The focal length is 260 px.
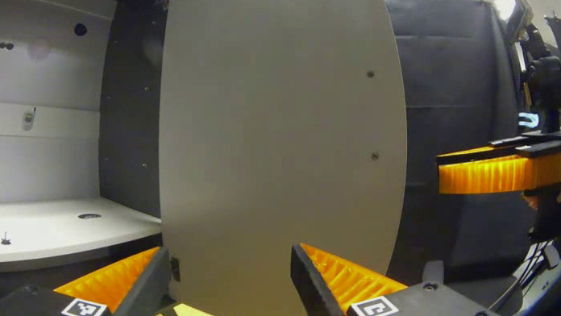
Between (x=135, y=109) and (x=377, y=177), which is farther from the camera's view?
(x=135, y=109)

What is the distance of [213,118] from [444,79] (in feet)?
3.792

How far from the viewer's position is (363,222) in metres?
0.275

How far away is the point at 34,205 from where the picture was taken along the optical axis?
356mm

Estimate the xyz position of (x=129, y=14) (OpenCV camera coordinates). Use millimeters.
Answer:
(-357, -396, 457)

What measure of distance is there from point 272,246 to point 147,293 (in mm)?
243

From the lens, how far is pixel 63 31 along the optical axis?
0.380 metres

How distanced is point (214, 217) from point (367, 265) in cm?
22.9

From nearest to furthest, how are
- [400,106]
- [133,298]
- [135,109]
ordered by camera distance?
1. [133,298]
2. [400,106]
3. [135,109]

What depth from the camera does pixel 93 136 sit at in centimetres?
51.6

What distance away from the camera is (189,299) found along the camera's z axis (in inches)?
16.30

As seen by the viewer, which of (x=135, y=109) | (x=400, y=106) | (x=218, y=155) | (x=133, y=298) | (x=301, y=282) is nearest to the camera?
(x=133, y=298)

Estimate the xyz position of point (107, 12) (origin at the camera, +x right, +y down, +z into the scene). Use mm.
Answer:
(-458, -449, 478)

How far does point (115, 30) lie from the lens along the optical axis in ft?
1.592

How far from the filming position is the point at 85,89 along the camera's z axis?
1.565ft

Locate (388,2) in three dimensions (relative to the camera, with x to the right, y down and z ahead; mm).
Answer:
(616, -858, 1024)

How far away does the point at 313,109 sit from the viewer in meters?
0.290

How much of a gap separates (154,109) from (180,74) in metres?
0.099

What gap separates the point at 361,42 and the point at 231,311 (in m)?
0.496

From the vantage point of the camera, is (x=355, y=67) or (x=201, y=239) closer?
(x=355, y=67)

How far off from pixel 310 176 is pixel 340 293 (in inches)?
8.05

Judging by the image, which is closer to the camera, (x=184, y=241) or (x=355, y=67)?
(x=355, y=67)

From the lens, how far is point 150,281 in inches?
4.22
